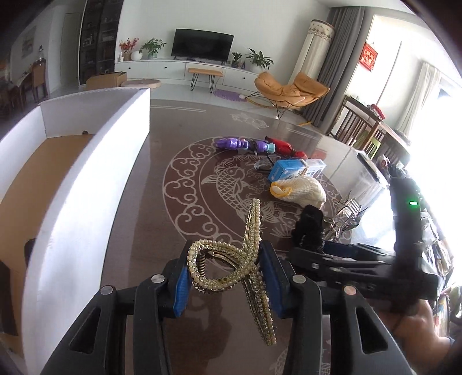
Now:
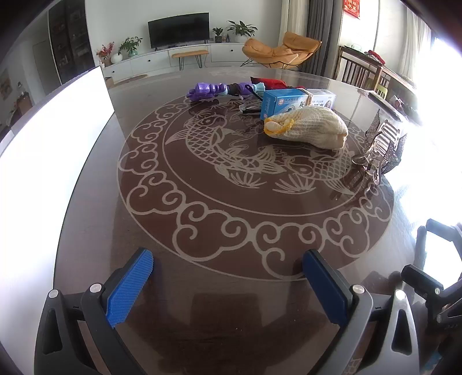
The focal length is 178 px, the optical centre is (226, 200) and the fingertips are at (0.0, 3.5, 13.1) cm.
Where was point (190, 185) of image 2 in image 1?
[220, 221]
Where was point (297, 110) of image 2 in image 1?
[295, 179]
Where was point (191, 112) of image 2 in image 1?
[217, 157]
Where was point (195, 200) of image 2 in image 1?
[224, 232]
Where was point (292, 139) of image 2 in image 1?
[287, 200]
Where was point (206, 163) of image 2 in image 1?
[231, 207]
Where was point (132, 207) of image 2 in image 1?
[180, 228]
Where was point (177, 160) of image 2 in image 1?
[211, 200]
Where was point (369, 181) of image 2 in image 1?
[333, 234]
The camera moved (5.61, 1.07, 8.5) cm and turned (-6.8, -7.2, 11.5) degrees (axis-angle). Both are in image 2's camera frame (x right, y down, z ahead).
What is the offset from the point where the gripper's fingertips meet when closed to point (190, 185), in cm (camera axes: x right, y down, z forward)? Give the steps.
Match in image 1: (220, 221)
Lens distortion: small
Corrected for the turn = (220, 221) rotated by (6.8, 7.2, -11.5) degrees = (244, 198)
Disparity in x = 244 - 190 = 54 px
Pixels from centre = 244 - 226 = 18 px
Depth = (focal length * move right - pixels from centre * move ahead) / disparity = (178 * 5.61 - 18 * 8.5) / 54 = (998.58 - 153) / 54 = 845.58 / 54 = 15.7 cm
Right of the camera = (x - centre x) * depth / focal length = (190 - 226) * 15.7 / 178 = -3.2 cm
Down from the camera = (y - centre y) * depth / focal length = (185 - 200) * 15.7 / 178 = -1.3 cm
From the fingertips = (right, down, depth) - fingertips = (-3.2, -1.3, 15.7) - (0.0, 3.5, 13.1) = (-3.2, -4.8, 2.6) cm
If I closed now, would that point be between the fingertips? no
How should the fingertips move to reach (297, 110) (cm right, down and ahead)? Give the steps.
Match in image 1: (295, 179)
Lens distortion: too large to triangulate
Depth by eye: about 17.3 cm
Right of the camera: about 8.1 cm
Down from the camera: about -10.2 cm
From the fingertips = (right, down, depth) - fingertips = (8.1, -10.2, 17.3) - (0.0, 3.5, 13.1) = (8.1, -13.7, 4.2) cm
If I closed now, would that point be between the fingertips? no
